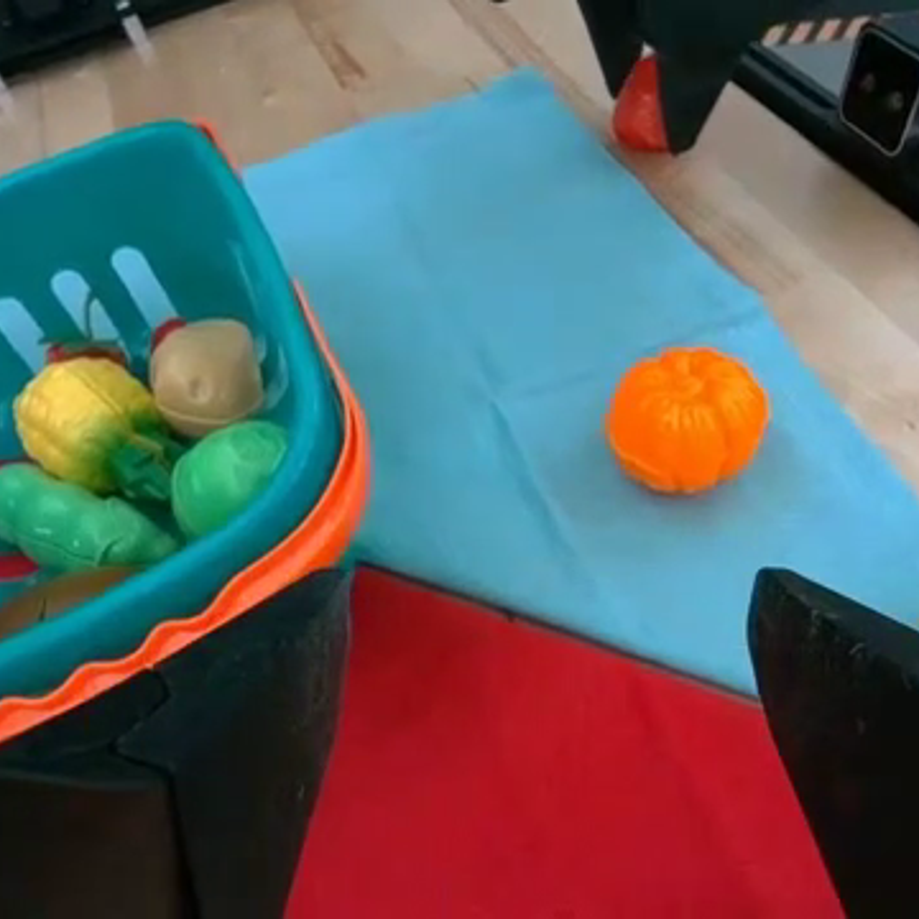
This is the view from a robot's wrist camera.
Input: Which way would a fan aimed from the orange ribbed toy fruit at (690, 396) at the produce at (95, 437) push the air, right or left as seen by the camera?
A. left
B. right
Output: A
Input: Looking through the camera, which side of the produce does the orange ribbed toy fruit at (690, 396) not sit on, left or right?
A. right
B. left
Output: B
